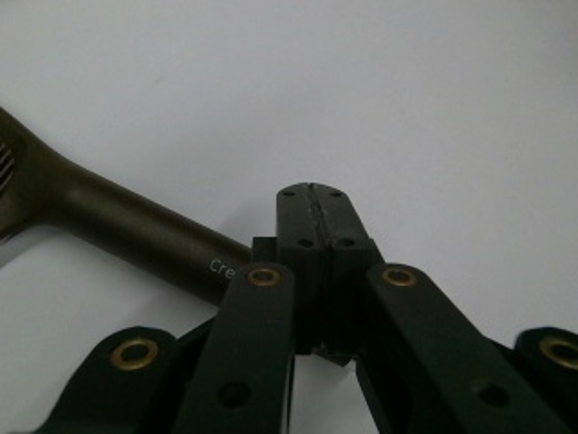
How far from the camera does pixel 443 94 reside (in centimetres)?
17.5

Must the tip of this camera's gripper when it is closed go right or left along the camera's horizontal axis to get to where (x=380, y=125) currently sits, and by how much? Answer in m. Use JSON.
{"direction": "right", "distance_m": 0.029}

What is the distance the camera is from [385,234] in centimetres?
14.0

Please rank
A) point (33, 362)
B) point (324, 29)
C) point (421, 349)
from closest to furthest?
point (421, 349), point (33, 362), point (324, 29)

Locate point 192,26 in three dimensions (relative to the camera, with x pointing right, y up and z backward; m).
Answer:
(-0.040, 0.078, -0.159)

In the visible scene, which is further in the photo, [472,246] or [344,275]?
[472,246]

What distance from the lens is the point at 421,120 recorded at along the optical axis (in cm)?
16.6

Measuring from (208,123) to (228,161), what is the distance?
0.017 metres

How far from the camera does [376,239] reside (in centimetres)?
13.8

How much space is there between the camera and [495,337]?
13.4 centimetres

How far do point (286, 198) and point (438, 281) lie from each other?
0.069 m

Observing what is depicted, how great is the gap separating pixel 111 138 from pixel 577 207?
0.186 m

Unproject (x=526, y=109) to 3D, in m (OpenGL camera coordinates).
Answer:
(0.110, 0.050, -0.183)

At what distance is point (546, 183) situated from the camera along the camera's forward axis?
0.547 feet

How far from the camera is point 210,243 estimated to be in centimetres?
9.8

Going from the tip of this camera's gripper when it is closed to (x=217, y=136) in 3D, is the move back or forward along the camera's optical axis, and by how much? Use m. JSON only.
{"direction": "forward", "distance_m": 0.030}

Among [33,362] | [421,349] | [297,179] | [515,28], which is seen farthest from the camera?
[515,28]

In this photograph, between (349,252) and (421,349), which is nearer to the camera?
(421,349)

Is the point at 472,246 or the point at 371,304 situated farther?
the point at 472,246

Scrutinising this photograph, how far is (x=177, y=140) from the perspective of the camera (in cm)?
13.7

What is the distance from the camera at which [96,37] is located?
0.147 meters

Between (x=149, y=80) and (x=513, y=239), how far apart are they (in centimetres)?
15.1

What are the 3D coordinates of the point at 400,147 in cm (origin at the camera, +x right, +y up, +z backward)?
(4.4, 2.8, -15.7)

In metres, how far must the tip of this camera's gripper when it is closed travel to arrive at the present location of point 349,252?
0.032

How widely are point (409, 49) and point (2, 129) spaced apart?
16.4cm

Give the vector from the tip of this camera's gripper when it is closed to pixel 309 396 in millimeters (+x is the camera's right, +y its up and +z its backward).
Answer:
(-2, -50, -1)

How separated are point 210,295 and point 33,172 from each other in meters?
0.064
